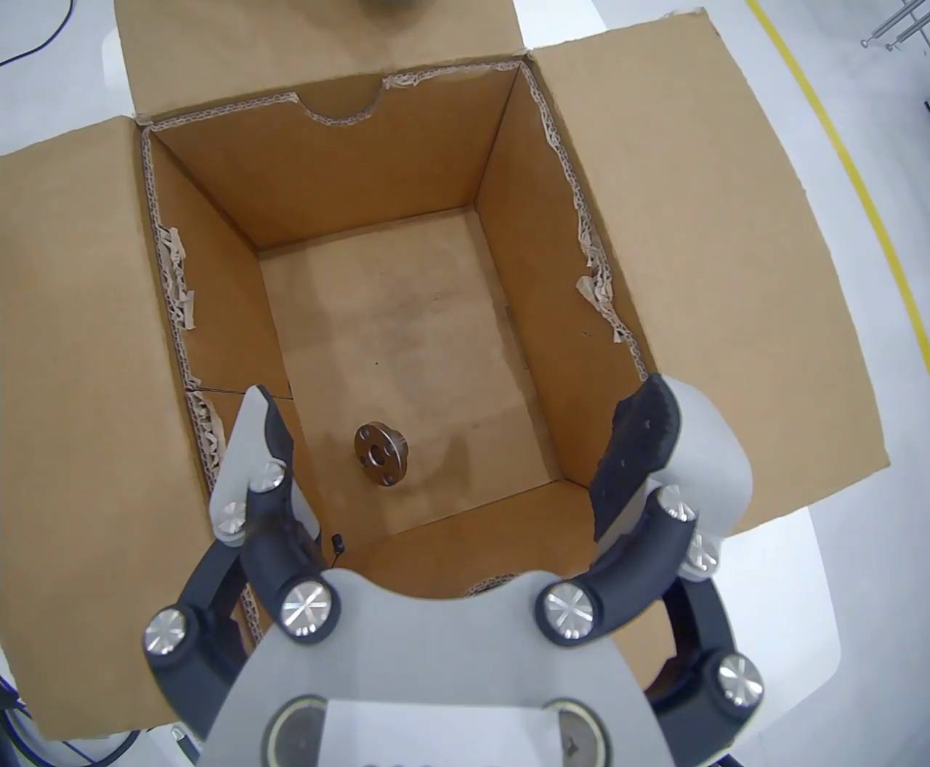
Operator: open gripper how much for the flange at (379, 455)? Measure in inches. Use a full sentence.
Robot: The estimated width of the flange at (379, 455) is 1.7 inches.
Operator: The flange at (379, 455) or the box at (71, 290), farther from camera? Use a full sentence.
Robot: Seen from the camera, of the flange at (379, 455) and the box at (71, 290) the further one is the flange.
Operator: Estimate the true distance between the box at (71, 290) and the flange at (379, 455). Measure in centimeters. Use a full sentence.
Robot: The 3D distance between the box at (71, 290) and the flange at (379, 455) comes to 21.6 centimeters.
